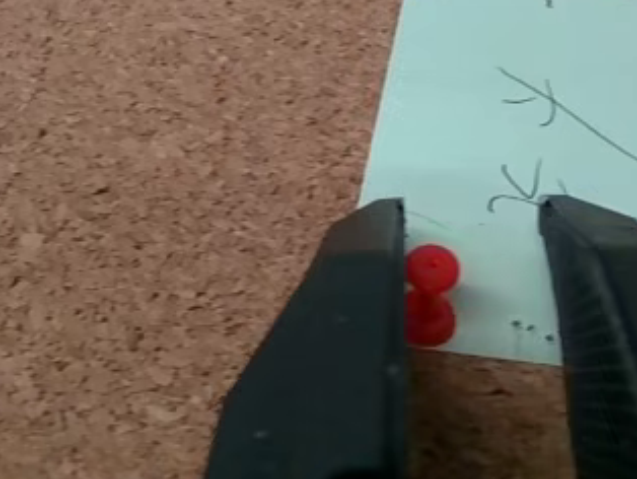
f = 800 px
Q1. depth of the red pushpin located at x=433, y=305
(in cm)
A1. 10.1 cm.

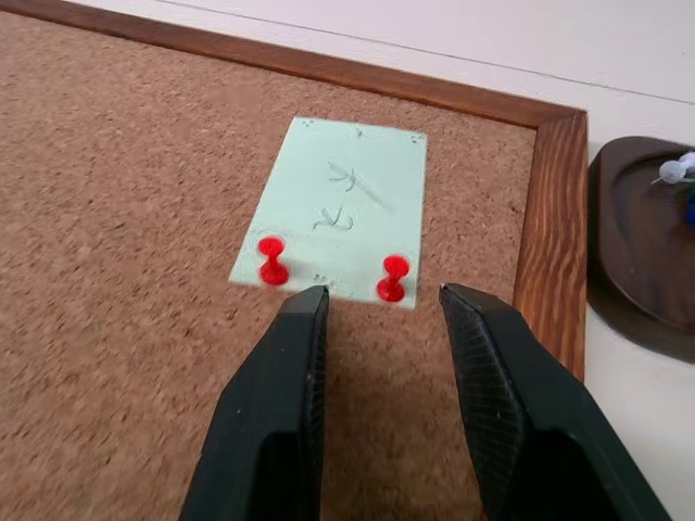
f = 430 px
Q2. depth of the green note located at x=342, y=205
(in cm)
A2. 13.5 cm.

